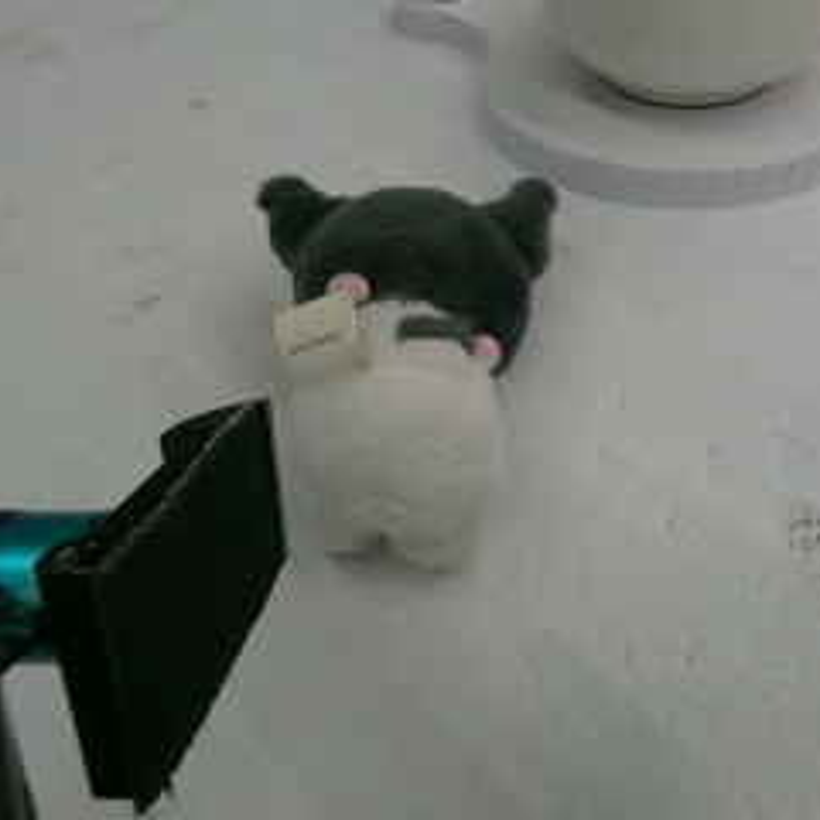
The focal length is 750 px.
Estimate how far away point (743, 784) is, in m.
0.142
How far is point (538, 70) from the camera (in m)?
0.322
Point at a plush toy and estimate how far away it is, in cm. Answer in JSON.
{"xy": [435, 261], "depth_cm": 17.8}
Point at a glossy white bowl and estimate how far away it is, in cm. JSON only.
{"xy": [685, 52], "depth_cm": 25.9}
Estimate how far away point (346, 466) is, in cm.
14.5
